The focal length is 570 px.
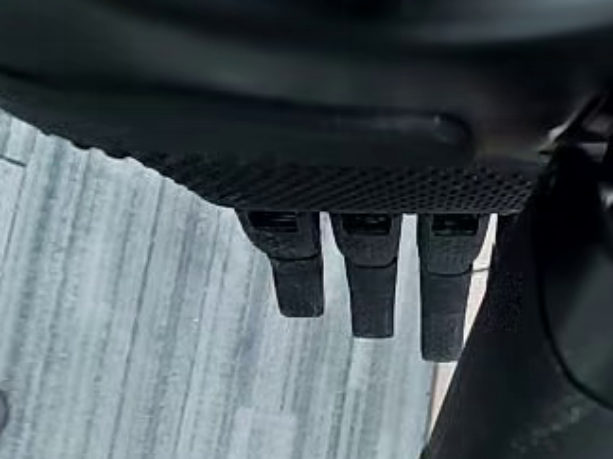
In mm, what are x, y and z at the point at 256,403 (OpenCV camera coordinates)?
(-62, 211, 703)

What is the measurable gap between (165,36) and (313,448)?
2.386 feet

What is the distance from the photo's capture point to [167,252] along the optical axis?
691 mm

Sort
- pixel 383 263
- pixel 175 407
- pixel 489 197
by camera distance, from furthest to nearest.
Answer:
pixel 175 407, pixel 383 263, pixel 489 197

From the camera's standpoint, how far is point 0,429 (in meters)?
0.595

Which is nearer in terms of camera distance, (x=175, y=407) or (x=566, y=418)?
(x=566, y=418)

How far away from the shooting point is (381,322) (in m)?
0.178

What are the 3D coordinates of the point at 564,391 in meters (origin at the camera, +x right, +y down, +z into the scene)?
(0.024, 0.015, 0.050)

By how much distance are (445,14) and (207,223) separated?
67.6 centimetres

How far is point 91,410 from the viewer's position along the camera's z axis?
0.630m

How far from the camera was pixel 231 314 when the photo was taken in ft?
2.326

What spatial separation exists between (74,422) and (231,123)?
63.2 centimetres

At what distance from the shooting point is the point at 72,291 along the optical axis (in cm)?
64.5

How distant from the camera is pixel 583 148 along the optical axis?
5.9cm

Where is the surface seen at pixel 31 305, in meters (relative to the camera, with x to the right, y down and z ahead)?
(-0.262, 0.079, 0.628)

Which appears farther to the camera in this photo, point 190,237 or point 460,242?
point 190,237

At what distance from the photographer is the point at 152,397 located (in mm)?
656

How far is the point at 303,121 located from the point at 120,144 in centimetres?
2.4

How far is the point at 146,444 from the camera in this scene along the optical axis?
25.37 inches

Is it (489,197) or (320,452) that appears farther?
(320,452)

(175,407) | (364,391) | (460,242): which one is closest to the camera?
(460,242)

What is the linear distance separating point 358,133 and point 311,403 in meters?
0.708

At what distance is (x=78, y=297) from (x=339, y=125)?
630 millimetres
